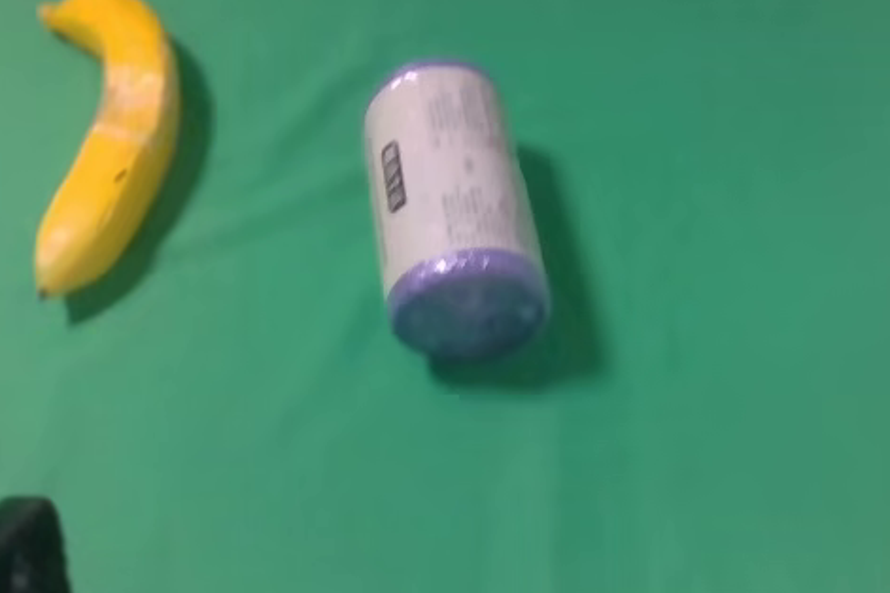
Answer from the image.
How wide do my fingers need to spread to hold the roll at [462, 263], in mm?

60

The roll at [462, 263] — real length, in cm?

12.9

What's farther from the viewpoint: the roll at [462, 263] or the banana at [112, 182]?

banana

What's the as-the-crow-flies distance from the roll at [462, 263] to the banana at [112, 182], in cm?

16.7

